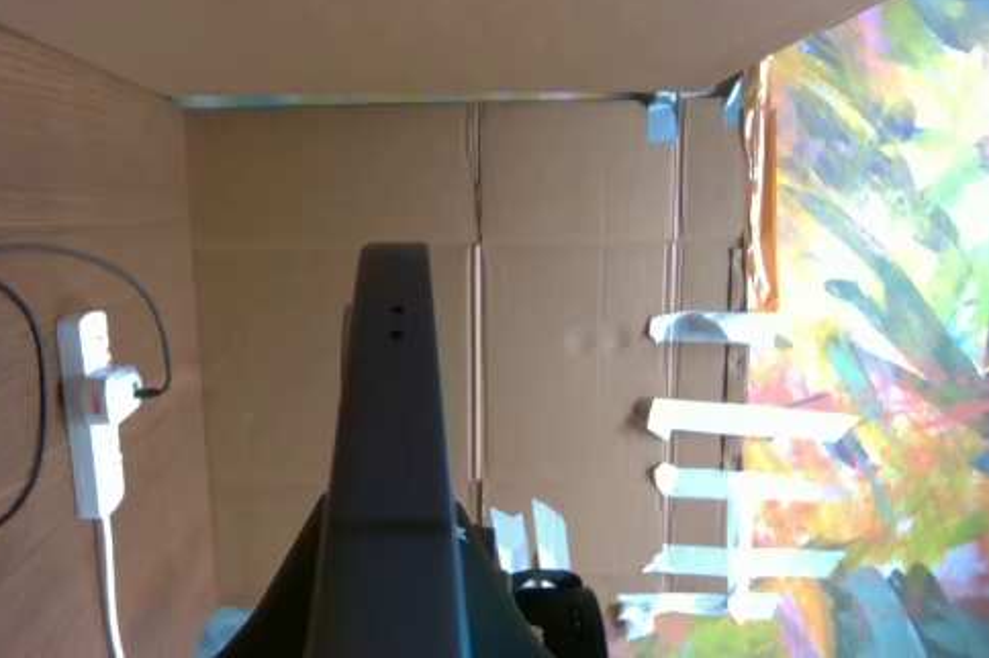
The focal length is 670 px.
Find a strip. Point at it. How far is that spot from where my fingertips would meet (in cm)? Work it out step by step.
Where the fingertips would meet: at (395, 526), depth ≈ 9.5 cm
Strip: at (724, 419), depth ≈ 103.5 cm
Ahead = object depth − fingertip depth = 103.5 − 9.5 = 94.0 cm
Right of the fingertips ≈ 50.5 cm
Down from the fingertips ≈ 16.8 cm
Straight-line distance = √(ahead² + right² + down²) = √(94.0² + 50.5² + 16.8²) = 108.0 cm
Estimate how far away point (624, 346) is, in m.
1.024
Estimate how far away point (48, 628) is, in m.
0.596
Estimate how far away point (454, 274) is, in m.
1.016
